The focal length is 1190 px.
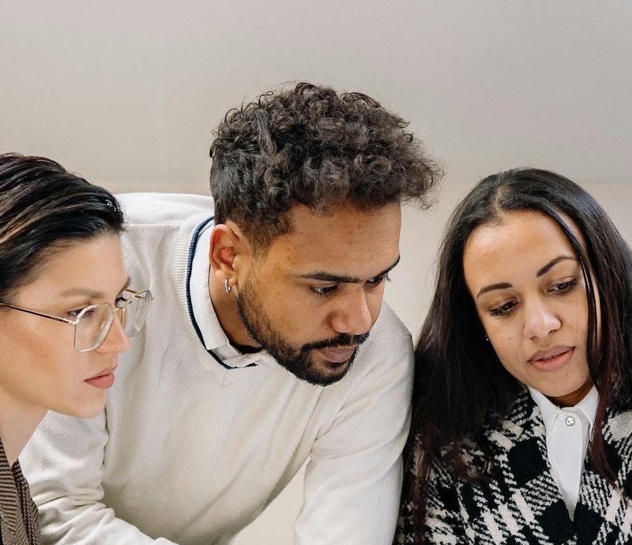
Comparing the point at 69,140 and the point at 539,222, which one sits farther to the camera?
the point at 69,140

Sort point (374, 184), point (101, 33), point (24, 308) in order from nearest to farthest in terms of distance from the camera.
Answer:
point (24, 308) → point (374, 184) → point (101, 33)

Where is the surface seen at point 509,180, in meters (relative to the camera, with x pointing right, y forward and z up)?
(0.31, 1.87, 0.14)

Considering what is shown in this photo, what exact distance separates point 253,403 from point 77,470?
27cm

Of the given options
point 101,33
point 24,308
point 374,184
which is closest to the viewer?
point 24,308

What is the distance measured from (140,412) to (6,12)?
114cm

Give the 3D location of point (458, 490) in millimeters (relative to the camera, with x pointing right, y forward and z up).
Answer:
(217, 1781, -333)

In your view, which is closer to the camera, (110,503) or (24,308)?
(24,308)

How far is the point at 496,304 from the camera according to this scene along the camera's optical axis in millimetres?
1799

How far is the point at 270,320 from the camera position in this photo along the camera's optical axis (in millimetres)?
1710

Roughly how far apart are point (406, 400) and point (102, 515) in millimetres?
494

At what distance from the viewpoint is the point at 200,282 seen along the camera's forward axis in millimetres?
1785

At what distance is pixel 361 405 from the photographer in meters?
1.80

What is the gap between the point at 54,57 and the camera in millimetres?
2663

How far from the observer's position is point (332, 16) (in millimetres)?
2579

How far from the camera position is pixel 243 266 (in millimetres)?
1742

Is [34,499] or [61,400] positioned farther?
[34,499]

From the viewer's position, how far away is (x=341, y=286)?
1658 mm

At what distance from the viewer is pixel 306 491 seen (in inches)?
70.1

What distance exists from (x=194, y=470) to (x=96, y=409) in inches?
18.0

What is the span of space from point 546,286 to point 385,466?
0.36 metres

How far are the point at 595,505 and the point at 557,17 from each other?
4.00 feet

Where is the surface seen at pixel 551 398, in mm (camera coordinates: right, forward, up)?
(372, 1843, -199)
